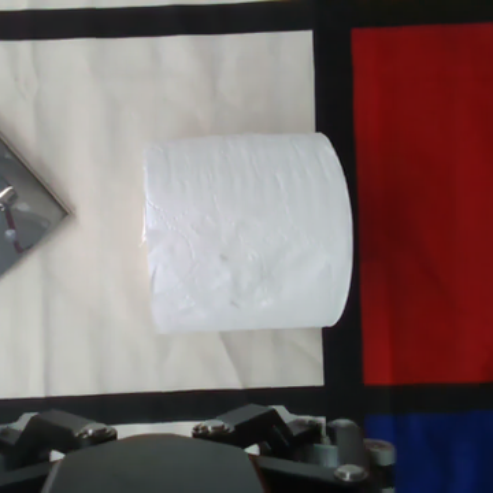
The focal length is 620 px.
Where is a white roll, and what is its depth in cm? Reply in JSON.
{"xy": [245, 234], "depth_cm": 32.3}
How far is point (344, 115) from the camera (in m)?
0.43
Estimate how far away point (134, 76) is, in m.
0.43
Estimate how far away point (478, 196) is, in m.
0.43
